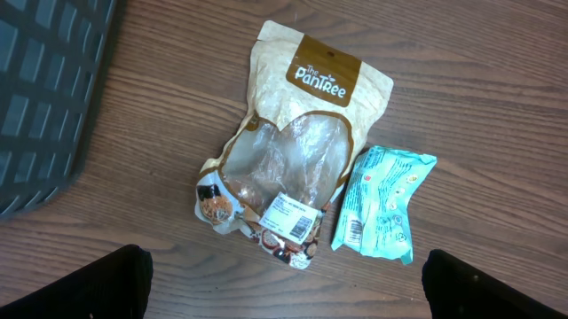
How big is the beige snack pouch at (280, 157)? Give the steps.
Physical size ≈ 21.1 cm
Opposite edges: (245, 234), (332, 48)
Size in the image = √((332 − 245)² + (234 − 48)²) = 205 px
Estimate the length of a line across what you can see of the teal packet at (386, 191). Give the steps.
Physical size ≈ 11.0 cm
Opposite edges: (371, 255), (397, 149)
Size in the image = √((397 − 371)² + (255 − 149)²) = 109 px
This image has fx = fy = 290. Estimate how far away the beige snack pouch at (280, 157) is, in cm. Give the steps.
Depth = focal length × physical size / size in the image = 290 × 21.1 / 205 = 29.8 cm
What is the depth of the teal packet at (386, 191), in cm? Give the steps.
Depth = focal length × physical size / size in the image = 290 × 11.0 / 109 = 29.3 cm
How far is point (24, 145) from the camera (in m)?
0.190
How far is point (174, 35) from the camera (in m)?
0.303
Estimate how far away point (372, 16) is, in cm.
32.1
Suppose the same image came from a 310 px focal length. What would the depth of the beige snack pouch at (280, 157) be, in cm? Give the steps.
Depth = focal length × physical size / size in the image = 310 × 21.1 / 205 = 31.9 cm
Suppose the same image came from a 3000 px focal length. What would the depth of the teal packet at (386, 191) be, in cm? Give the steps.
Depth = focal length × physical size / size in the image = 3000 × 11.0 / 109 = 302.8 cm
